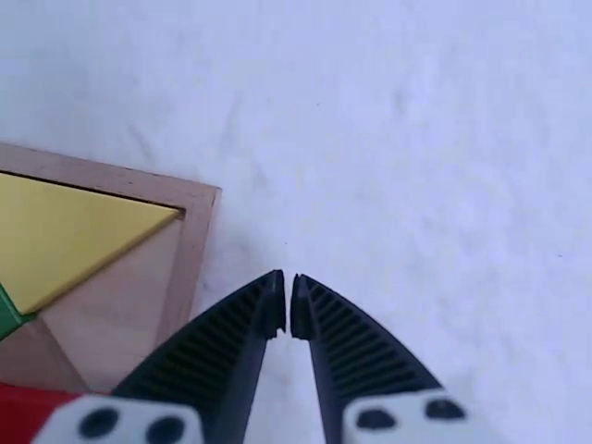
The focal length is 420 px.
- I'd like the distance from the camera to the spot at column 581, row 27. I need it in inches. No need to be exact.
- 6 in
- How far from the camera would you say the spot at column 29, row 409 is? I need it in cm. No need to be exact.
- 15 cm
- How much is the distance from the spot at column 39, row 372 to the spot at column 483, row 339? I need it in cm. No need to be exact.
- 17 cm
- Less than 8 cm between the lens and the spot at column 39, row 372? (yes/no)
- no
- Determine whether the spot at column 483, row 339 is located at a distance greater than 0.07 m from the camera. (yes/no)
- yes
